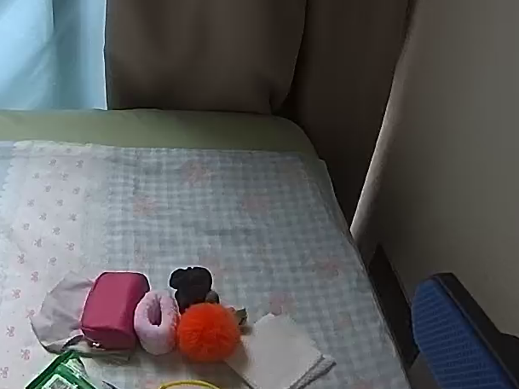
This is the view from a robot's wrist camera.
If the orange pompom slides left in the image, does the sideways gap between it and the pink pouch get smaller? yes
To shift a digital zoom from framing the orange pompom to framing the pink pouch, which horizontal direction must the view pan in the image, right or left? left
